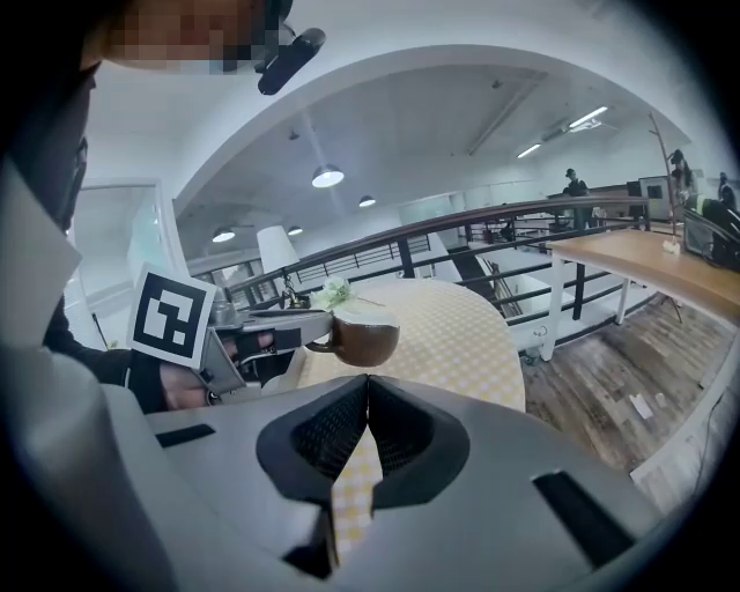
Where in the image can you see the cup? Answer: (x=359, y=337)
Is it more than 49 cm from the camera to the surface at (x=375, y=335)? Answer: no
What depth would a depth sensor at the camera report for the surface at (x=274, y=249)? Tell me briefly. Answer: The surface at (x=274, y=249) appears at a camera distance of 64.5 cm.
